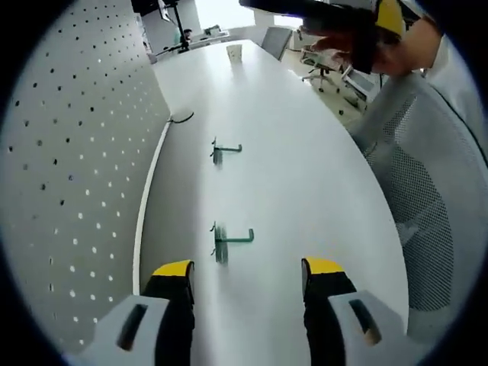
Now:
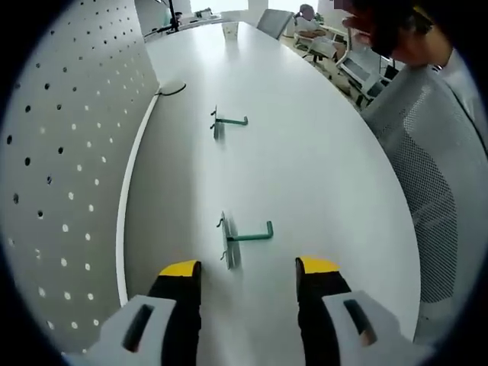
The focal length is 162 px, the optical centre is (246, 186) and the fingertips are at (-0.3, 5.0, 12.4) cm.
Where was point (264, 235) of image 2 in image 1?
[246, 239]
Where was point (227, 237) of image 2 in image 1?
[215, 239]
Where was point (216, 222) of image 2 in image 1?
[210, 227]
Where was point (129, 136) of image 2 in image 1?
[146, 160]
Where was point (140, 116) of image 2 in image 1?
[155, 142]
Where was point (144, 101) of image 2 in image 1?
[158, 128]
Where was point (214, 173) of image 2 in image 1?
[212, 191]
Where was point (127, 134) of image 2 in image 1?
[145, 158]
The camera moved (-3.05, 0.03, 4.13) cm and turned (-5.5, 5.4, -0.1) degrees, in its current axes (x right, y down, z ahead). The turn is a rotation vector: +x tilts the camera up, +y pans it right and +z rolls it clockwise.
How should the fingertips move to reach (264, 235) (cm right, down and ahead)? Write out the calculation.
Match in image 1: (246, 239)
Lens distortion: small
Corrected for the turn = (246, 239) rotated by (5.5, -5.4, 0.1) degrees = (231, 222)
Disparity in x = 231 - 264 = -33 px
Pixels from centre = 231 - 246 = -15 px
Depth = (focal length * move right - pixels from centre * move ahead) / disparity = (162 * (-3.05) - (-15) * 4.13) / (-33) = (-494.1 - (-61.95)) / (-33) = -432.15 / (-33) = 13.1 cm
Right of the camera: about 1.6 cm
Down from the camera: about 4.1 cm
From the fingertips = (right, down, depth) - fingertips = (1.6, 4.1, 13.1) - (-0.3, 5.0, 12.4) = (1.9, -0.9, 0.7) cm
Would closing now pinch that exact spot? maybe
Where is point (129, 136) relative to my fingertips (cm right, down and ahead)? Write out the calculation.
Match in image 1: (146, 160)
Lens distortion: too large to triangulate
Depth: about 16.3 cm
Right of the camera: about -15.3 cm
Down from the camera: about -6.5 cm
From the fingertips = (right, down, depth) - fingertips = (-15.3, -6.5, 16.3) - (-0.3, 5.0, 12.4) = (-15.0, -11.5, 3.9) cm
Would closing now pinch that exact spot? no
